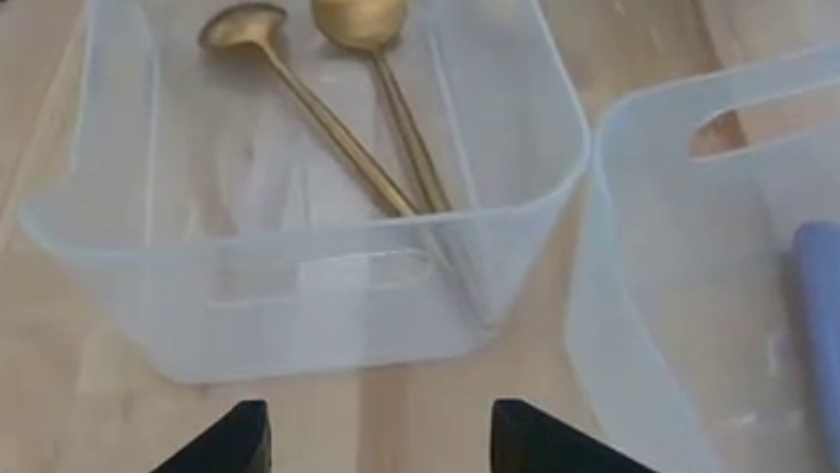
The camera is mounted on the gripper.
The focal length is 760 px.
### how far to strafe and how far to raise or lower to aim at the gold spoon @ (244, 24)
1.8 inches left, then 2.0 inches up

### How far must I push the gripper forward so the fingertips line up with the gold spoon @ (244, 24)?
approx. 9.5 inches

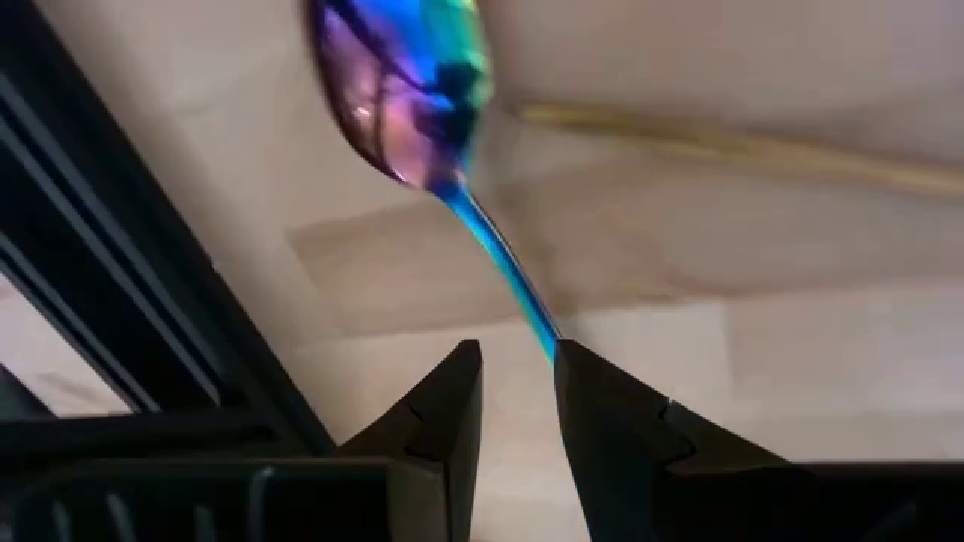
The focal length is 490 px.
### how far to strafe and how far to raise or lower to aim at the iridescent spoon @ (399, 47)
1.1 inches left, then 2.6 inches up

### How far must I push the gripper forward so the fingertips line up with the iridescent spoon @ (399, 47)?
approx. 1.0 inches

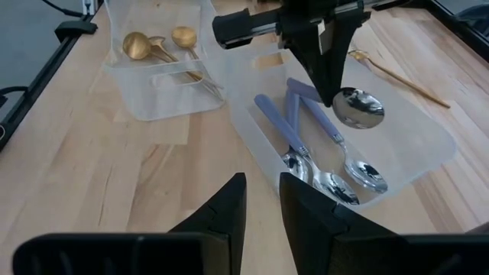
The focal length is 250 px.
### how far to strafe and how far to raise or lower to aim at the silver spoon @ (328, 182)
3.0 inches right, then 3.0 inches down

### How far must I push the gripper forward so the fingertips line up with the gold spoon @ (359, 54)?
approx. 15.0 inches

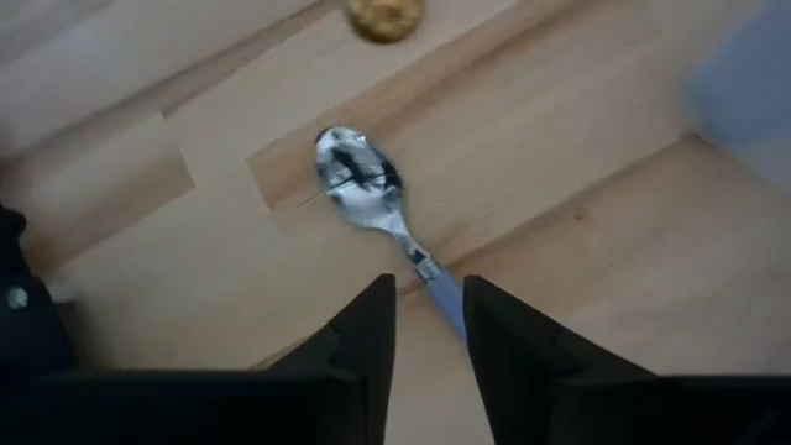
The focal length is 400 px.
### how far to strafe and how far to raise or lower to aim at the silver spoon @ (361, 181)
1.1 inches left, then 0.5 inches up

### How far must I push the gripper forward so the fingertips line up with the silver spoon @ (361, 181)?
approx. 3.3 inches

